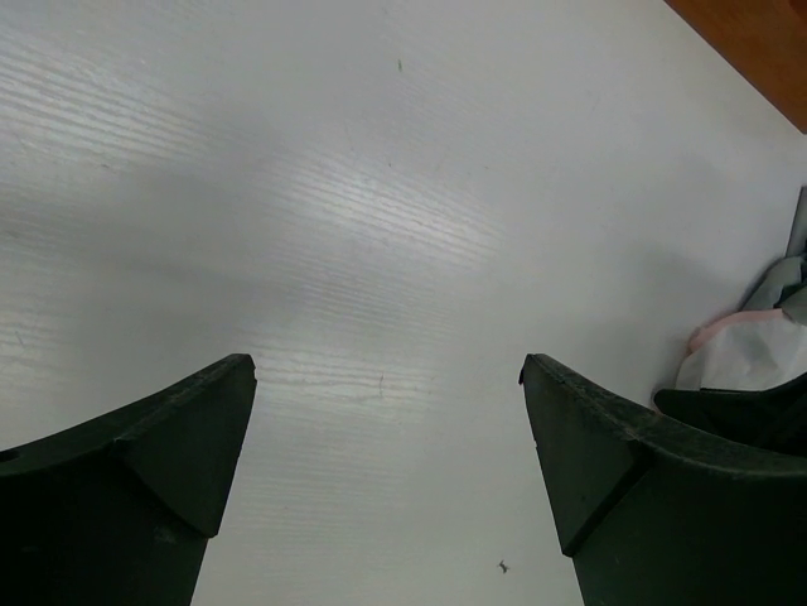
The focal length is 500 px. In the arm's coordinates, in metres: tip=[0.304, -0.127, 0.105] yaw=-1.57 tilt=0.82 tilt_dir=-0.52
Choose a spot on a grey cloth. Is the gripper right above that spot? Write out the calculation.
Grey cloth: pixel (783, 274)
Spot straight below the gripper: (299, 308)
Offset right in the image ≈ 0.396 m
Offset up in the image ≈ -0.009 m (as if seen from straight overhead; perspective puts the point's pixel above the landing spot)
Image right, in the arm's axes = (cos(yaw), sin(yaw)) = (cos(-1.57), sin(-1.57)) = (0.001, -1.000)
Image up, in the arm's axes = (-sin(yaw), cos(yaw)) = (1.000, 0.001)
Move = offset right · image right + offset up · image up = 0.396 · (0.001, -1.000) + (-0.009) · (1.000, 0.001) = (-0.009, -0.396) m
Goal = tip + move = (0.304, -0.127) + (-0.009, -0.396) = (0.295, -0.523) m
Length of the move = √((-0.009)² + (-0.396)²) = 0.396 m
Lined up (within 0.02 m)? 0.396 ≥ 0.02, so no
